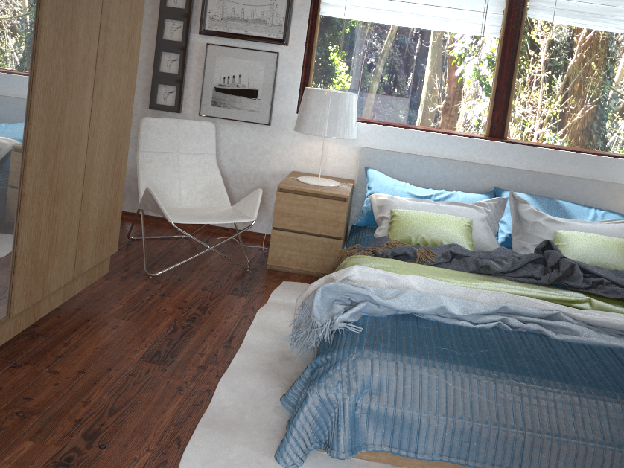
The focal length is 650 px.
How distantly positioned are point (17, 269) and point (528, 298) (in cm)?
196

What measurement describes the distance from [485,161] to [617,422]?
2391 millimetres

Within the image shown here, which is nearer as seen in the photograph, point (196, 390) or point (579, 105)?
point (196, 390)

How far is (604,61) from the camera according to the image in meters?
4.18

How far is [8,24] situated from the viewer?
76.9 inches

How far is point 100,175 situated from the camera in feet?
9.26

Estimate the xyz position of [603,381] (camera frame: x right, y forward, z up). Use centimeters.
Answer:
(99, 231, -49)

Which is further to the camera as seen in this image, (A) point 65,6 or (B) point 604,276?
(B) point 604,276

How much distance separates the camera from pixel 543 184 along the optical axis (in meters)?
4.24

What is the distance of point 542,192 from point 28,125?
10.6ft

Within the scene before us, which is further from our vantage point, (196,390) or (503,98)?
(503,98)

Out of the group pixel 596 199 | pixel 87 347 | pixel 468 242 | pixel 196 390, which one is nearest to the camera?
pixel 196 390

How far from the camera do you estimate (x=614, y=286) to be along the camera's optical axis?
9.85ft

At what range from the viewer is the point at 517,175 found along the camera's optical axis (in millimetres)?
4249

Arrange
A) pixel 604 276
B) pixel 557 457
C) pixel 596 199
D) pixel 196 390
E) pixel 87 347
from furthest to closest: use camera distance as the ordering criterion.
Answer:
pixel 596 199 → pixel 604 276 → pixel 87 347 → pixel 196 390 → pixel 557 457

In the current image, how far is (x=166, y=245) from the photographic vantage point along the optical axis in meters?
4.17

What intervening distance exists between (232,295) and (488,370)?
1590 millimetres

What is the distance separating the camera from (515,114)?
170 inches

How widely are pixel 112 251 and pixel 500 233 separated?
2.30m

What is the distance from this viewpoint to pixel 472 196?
4.12 meters

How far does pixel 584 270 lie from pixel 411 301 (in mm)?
1116

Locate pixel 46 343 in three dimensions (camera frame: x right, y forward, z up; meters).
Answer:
(-1.06, 2.72, -0.43)

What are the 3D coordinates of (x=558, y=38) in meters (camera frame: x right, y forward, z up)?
(1.65, 4.17, 1.30)
